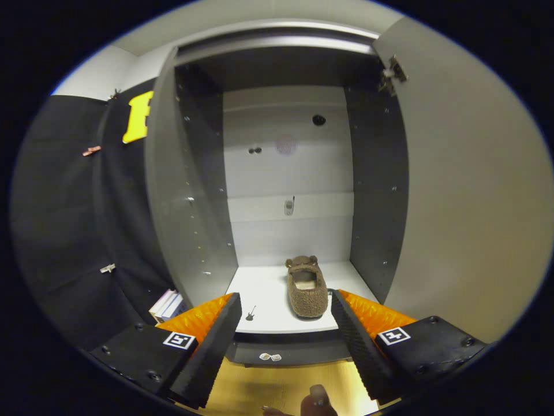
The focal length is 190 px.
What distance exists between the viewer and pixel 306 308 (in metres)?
0.29

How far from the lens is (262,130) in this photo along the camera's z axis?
1.506 feet

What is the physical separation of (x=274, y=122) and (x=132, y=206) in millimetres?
668

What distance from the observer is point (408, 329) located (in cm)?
5.5

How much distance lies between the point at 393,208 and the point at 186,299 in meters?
0.37

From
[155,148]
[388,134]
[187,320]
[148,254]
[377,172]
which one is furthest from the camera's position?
[148,254]

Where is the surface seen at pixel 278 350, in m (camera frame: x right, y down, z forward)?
(-0.003, 0.418, 0.352)

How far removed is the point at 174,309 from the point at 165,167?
443mm

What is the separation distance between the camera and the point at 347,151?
1.504 feet

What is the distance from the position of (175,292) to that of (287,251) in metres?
0.40

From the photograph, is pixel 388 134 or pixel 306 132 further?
pixel 306 132

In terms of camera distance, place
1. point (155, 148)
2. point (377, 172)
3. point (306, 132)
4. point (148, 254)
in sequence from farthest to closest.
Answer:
point (148, 254) > point (306, 132) > point (377, 172) > point (155, 148)

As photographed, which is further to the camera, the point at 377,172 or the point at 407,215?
the point at 377,172

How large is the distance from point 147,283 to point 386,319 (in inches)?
37.61

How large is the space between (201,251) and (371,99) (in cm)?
45.4

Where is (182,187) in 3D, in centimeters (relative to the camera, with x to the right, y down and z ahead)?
(-14.5, -3.7, 26.3)

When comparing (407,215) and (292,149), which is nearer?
(407,215)

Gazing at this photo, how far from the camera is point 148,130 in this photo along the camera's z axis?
0.574 ft

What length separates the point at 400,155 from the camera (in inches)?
8.92

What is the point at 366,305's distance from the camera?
9.9cm

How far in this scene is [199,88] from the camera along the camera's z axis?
289 millimetres

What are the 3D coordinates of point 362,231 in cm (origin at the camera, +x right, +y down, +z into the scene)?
(20.9, 6.5, 42.9)

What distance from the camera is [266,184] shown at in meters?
0.49
